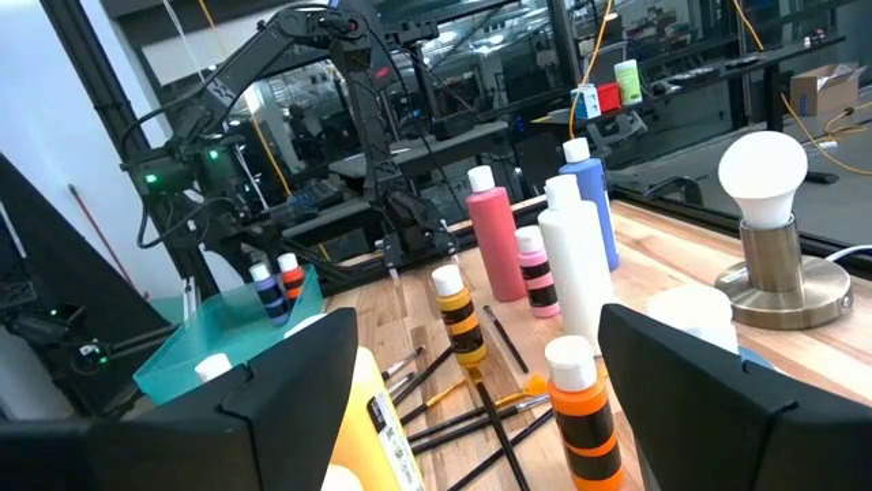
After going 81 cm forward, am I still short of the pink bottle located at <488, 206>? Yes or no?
No.

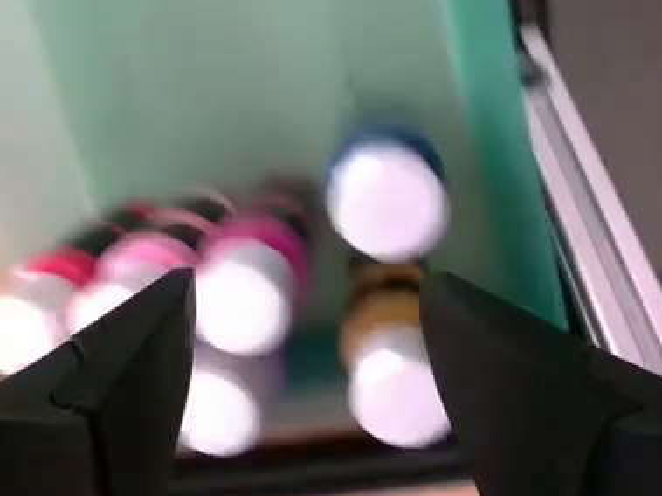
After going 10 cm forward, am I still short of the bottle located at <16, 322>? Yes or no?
No.

